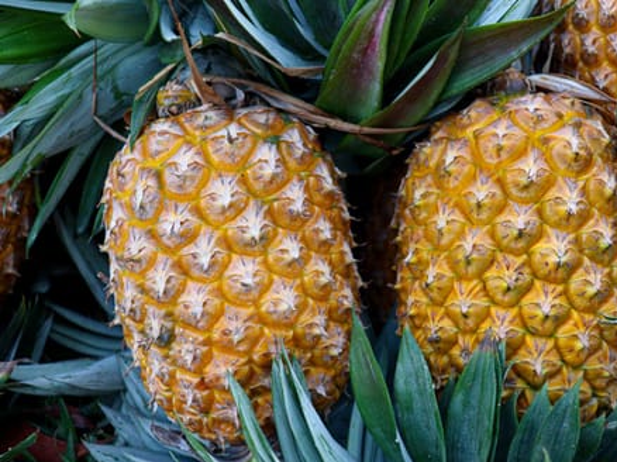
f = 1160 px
the pineapple at <230, 261> width estimate (centimetres): 11.4
width of the dark green leaf at <496, 50> (centimetres): 2.2
est. distance the dark green leaf at <496, 50> to the pineapple at <230, 261> (centimetres): 16.0
